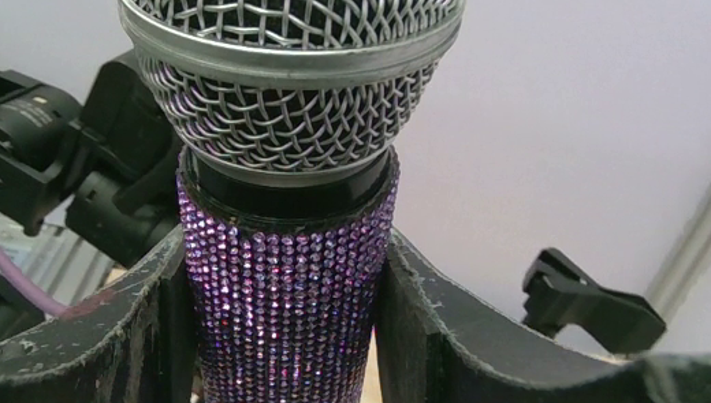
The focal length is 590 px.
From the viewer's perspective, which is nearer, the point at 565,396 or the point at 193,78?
the point at 565,396

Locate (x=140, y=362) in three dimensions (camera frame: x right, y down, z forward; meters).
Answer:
(-0.030, 0.023, 0.082)

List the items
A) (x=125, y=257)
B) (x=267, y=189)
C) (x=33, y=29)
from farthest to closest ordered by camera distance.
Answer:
(x=33, y=29)
(x=125, y=257)
(x=267, y=189)

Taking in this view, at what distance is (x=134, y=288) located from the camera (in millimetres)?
98

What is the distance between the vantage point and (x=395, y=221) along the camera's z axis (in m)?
0.767

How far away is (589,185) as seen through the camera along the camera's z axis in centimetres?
76.3

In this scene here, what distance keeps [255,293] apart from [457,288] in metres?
0.035

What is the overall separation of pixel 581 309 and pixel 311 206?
30.6 cm

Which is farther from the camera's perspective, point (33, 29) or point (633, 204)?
point (633, 204)

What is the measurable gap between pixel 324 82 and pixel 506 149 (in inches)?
26.84

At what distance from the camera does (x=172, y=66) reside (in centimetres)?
7.4

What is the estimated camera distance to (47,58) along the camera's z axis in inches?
24.43

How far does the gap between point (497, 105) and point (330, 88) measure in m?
0.652

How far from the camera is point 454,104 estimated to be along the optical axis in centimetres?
69.2

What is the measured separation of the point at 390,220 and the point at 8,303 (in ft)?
1.358

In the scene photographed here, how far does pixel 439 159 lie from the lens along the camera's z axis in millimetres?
726

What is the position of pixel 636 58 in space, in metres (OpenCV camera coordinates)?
(0.316, -0.163, 0.683)

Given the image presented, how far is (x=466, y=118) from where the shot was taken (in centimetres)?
70.2

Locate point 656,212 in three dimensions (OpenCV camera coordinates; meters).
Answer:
(0.385, 0.012, 0.792)

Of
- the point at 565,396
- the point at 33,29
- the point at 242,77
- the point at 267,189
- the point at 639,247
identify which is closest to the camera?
the point at 565,396

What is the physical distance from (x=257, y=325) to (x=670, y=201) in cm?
79.5

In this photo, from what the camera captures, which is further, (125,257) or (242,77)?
(125,257)

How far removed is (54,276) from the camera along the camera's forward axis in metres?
0.655
